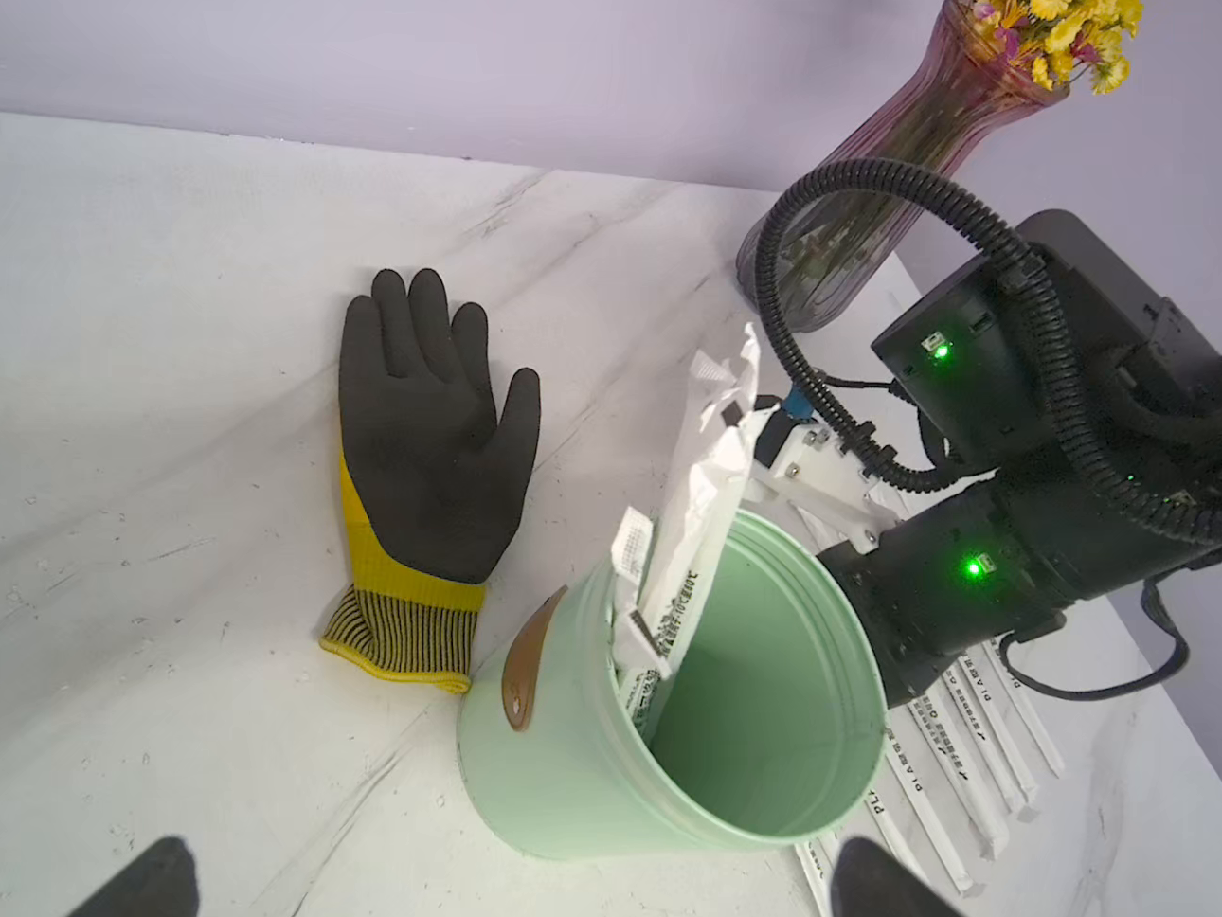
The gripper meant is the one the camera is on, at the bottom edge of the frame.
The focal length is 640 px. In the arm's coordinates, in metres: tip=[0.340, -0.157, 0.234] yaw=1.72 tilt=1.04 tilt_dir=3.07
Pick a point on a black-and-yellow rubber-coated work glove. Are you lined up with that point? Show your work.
Black-and-yellow rubber-coated work glove: pixel (438, 459)
Going straight down, the gripper lands at: (340, 899)
Offset right in the image ≈ 0.023 m
Offset up in the image ≈ 0.199 m
Image right, in the arm's axes = (cos(yaw), sin(yaw)) = (cos(1.72), sin(1.72)) = (-0.149, 0.989)
Image up, in the arm's axes = (-sin(yaw), cos(yaw)) = (-0.989, -0.149)
Move = offset right × image right + offset up × image up = 0.023 × (-0.149, 0.989) + 0.199 × (-0.989, -0.149) = (-0.200, -0.007) m
Target = tip + move = (0.340, -0.157) + (-0.200, -0.007) = (0.140, -0.164) m
Distance to move = √((-0.200)² + (-0.007)²) = 0.200 m
Lined up (within 0.02 m)? 0.200 ≥ 0.02, so no
